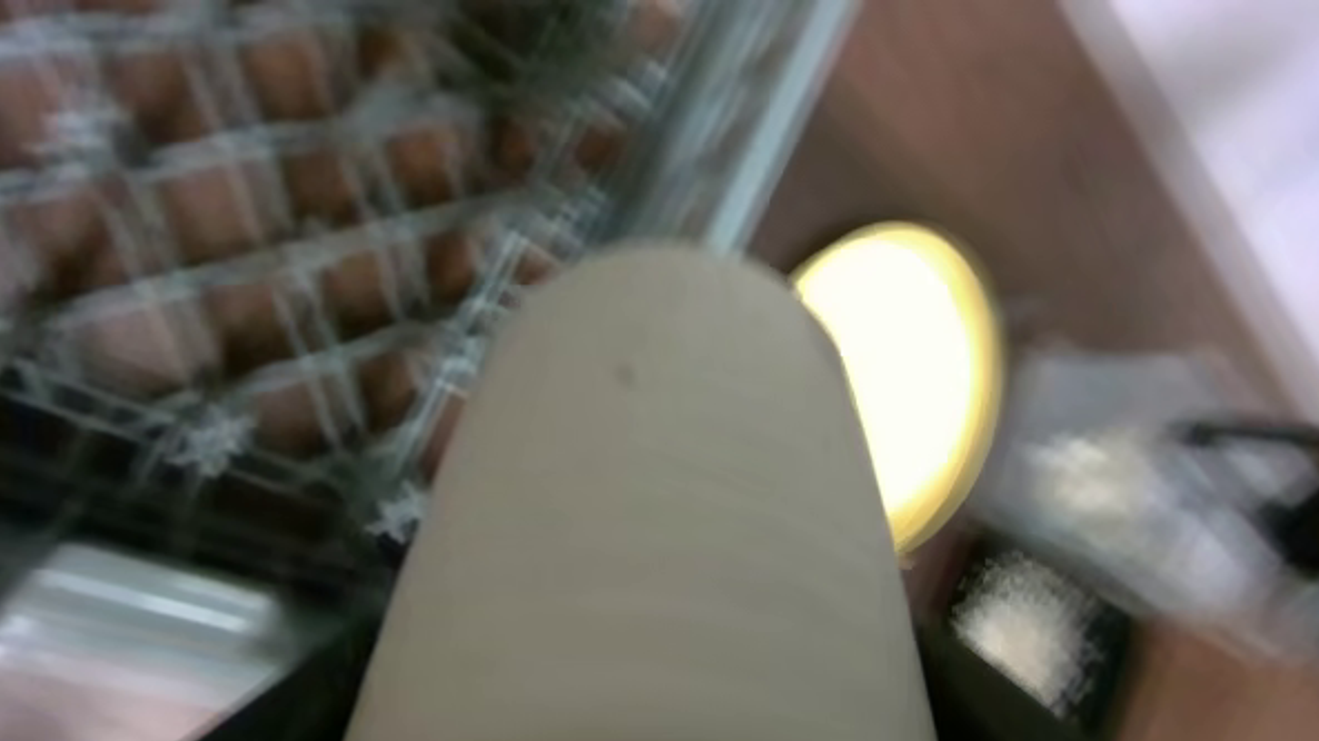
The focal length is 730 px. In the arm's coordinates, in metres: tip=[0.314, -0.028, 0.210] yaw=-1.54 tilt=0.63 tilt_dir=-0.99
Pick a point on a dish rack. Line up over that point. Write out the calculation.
Dish rack: pixel (90, 443)
Going straight down, the gripper lands at: (338, 421)
Offset right in the picture ≈ -0.077 m
Offset up in the picture ≈ -0.001 m
Picture right, in the arm's axes = (cos(yaw), sin(yaw)) = (cos(-1.54), sin(-1.54)) = (0.031, -1.000)
Picture up, in the arm's axes = (-sin(yaw), cos(yaw)) = (1.000, 0.031)
Move = offset right · picture right + offset up · picture up = -0.077 · (0.031, -1.000) + (-0.001) · (1.000, 0.031) = (-0.003, 0.077) m
Target = tip + move = (0.314, -0.028) + (-0.003, 0.077) = (0.311, 0.049) m
Distance to move = √((-0.003)² + 0.077²) = 0.077 m
Lined up before the move (within 0.02 m)? 0.077 ≥ 0.02, so no
